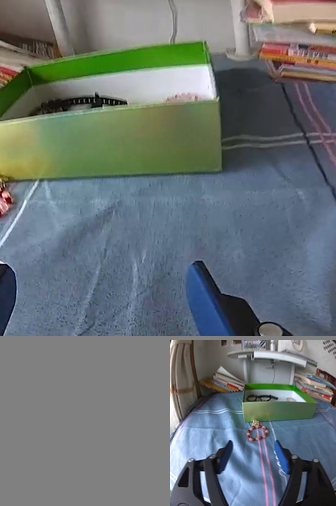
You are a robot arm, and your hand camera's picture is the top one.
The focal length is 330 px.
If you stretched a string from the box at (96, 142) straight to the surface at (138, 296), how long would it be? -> 0.15m
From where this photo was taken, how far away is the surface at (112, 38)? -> 0.65m
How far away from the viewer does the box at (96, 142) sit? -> 0.29m
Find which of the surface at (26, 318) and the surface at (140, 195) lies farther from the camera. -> The surface at (140, 195)
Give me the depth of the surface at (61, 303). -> 0.20m
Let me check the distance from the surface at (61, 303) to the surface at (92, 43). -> 0.59m
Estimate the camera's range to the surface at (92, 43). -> 0.66m
